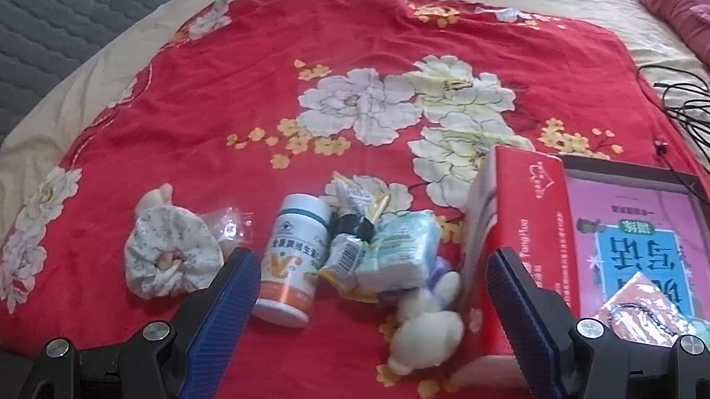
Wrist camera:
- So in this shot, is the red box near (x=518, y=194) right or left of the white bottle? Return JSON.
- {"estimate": "right"}
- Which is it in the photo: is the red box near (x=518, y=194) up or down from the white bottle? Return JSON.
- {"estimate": "up"}
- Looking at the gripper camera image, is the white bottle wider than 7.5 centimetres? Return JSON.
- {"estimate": false}
